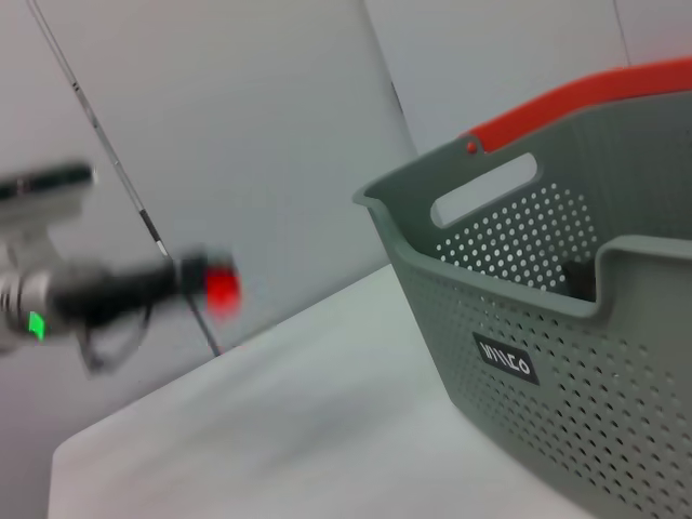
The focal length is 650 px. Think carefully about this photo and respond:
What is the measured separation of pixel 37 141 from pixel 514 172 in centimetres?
55.7

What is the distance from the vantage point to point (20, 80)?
0.756 m

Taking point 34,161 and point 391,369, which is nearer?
point 391,369

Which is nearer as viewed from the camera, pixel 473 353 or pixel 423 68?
pixel 473 353

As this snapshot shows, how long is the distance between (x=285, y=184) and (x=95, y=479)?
42.4cm

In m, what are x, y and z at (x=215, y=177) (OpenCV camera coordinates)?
(-0.178, -0.109, 0.852)

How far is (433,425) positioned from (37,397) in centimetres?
55.2

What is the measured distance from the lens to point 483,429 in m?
0.488

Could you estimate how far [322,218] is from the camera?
0.912 meters

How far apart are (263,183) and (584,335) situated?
2.077ft

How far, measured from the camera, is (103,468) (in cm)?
71.0

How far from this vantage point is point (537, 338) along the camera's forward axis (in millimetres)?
336

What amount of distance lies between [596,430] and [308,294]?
62.4cm

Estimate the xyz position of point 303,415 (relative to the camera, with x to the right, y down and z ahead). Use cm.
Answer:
(-4.8, 15.0, 63.9)

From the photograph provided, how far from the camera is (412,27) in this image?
0.798 meters

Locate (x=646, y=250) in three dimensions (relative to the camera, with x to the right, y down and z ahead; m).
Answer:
(0.103, -0.004, 0.232)

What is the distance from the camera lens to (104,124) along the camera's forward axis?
795 mm

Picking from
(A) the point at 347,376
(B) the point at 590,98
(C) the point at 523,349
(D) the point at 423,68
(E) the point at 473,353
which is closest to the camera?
(C) the point at 523,349

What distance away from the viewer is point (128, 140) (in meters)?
0.808

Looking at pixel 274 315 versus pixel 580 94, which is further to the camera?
pixel 274 315

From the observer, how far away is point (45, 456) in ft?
2.791

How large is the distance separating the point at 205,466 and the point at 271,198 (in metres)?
0.380

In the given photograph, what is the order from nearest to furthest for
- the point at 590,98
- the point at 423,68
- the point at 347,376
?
1. the point at 590,98
2. the point at 347,376
3. the point at 423,68
